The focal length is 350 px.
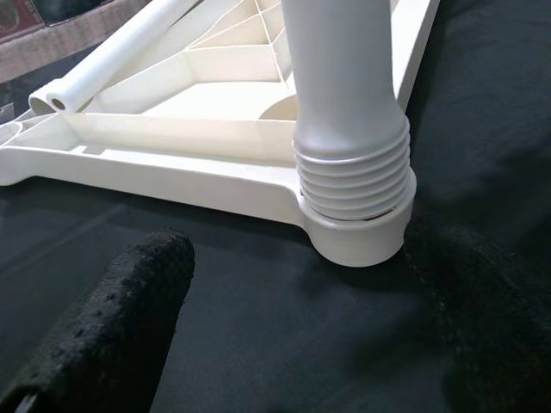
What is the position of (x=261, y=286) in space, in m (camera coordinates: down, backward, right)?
(0.036, -0.159, -0.008)

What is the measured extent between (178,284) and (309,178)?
5.9 cm

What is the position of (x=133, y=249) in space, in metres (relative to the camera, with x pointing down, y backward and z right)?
(0.009, -0.079, -0.033)

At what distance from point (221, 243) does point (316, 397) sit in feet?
0.295

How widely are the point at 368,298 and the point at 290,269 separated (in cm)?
3.7

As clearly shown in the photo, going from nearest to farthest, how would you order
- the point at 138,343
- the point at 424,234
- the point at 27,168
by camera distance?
1. the point at 138,343
2. the point at 424,234
3. the point at 27,168

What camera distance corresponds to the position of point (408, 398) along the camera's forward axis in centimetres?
11.4

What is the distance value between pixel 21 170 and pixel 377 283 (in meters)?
0.281

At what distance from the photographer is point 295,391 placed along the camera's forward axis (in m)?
0.124

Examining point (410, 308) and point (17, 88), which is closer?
point (410, 308)

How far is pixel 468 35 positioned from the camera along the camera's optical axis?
0.272 meters

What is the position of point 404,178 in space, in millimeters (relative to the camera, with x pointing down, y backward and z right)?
(-10, -123, 44)

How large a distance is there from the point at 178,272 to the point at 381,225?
0.076 m

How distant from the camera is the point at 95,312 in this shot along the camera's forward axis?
6.0 cm

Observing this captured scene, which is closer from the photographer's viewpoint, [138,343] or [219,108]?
[138,343]

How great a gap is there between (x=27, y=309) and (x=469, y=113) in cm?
27.4

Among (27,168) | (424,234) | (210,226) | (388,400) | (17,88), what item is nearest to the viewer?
(424,234)

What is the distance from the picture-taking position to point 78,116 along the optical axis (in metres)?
0.273

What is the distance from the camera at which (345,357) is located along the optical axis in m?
0.127

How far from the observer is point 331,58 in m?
0.097

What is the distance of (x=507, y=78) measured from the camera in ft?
0.713

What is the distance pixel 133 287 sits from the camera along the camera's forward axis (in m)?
0.066
